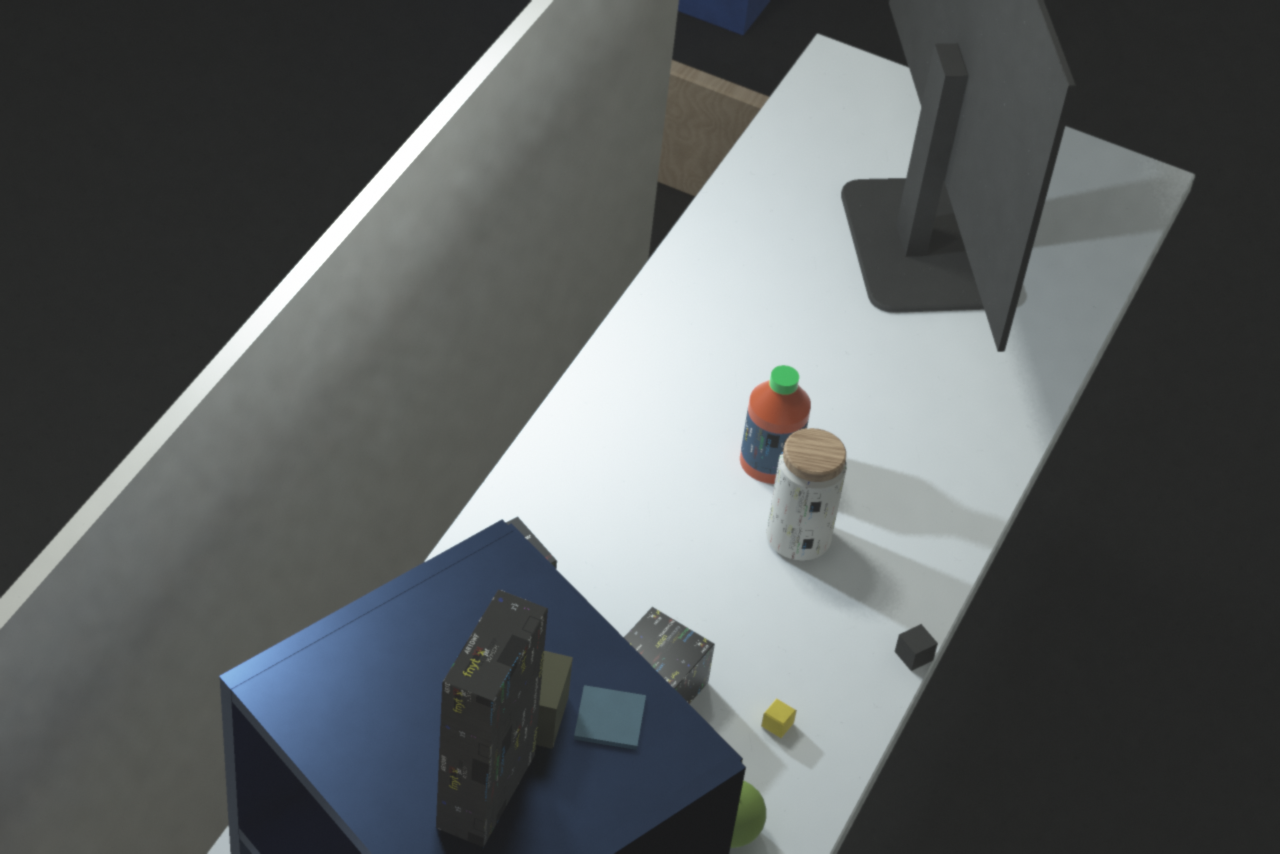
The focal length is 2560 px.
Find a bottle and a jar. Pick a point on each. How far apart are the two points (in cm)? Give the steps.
Bottle: pixel (772, 422), depth ≈ 266.4 cm
Jar: pixel (806, 494), depth ≈ 257.9 cm
Gap in the image plane ≈ 7.8 cm
Depth gap = 266.4 - 257.9 = 8.5 cm
Distance = sqrt(gap in the image plane^2 + depth gap^2) = sqrt(7.8^2 + 8.5^2) = 11.5 cm
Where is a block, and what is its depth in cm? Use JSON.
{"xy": [916, 647], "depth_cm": 256.0}
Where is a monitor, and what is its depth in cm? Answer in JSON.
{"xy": [982, 156], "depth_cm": 274.3}
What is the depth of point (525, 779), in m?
1.965
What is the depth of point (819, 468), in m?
2.564
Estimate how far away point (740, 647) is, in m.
2.578
